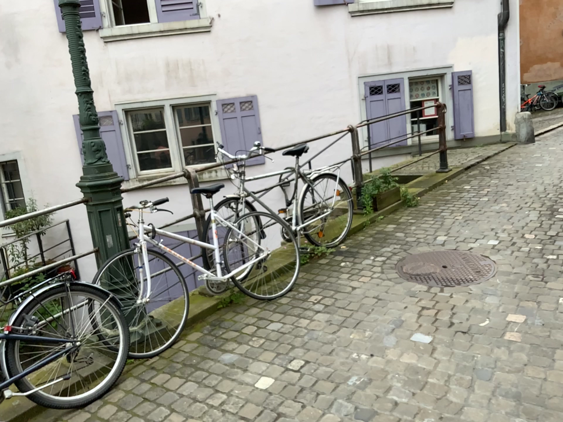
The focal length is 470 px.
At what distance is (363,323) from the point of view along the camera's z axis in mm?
2914

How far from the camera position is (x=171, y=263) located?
3.12 m

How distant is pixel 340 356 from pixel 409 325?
1.61ft

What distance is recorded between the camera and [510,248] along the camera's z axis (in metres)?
3.68

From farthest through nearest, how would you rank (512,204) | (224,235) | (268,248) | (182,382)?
(512,204), (268,248), (224,235), (182,382)

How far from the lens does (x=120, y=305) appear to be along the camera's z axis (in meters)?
2.77

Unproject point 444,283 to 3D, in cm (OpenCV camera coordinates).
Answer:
(116, 50, 327)

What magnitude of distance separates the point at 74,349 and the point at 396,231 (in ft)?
9.95

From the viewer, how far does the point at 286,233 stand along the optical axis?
4074 millimetres

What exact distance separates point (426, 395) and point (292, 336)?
92 cm

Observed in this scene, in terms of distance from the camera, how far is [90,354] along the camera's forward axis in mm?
2814

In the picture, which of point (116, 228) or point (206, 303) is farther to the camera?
point (206, 303)

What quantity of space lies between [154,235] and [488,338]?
2.07 m

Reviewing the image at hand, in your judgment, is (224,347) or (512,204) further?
(512,204)

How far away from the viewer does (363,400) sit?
2.22m

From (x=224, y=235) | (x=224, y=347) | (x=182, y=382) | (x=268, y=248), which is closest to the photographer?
(x=182, y=382)

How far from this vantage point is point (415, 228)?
4.48 metres

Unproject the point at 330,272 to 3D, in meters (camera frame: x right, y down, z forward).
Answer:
(0.43, 0.49, 3.78)

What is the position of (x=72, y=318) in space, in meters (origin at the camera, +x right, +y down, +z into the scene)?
(-1.11, 0.58, 2.57)

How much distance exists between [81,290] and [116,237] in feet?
1.28

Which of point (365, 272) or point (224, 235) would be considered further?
point (365, 272)

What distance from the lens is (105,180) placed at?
2871 millimetres

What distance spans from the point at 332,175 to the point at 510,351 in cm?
216
